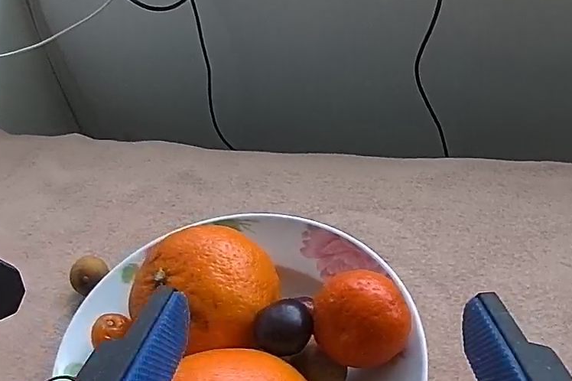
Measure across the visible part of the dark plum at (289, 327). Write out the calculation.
Actual size ≈ 2.5 cm
Opposite edges: (253, 330), (314, 326)
Apparent size = √((314 - 253)² + (330 - 326)²) = 61 px
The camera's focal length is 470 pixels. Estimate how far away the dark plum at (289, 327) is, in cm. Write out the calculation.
Depth = focal length × actual size / apparent size = 470 × 2.5 / 61 = 19.3 cm
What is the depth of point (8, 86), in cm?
49.7
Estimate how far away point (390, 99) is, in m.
0.453
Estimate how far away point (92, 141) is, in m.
0.406
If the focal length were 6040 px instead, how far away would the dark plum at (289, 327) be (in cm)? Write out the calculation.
Depth = focal length × actual size / apparent size = 6040 × 2.5 / 61 = 247.5 cm
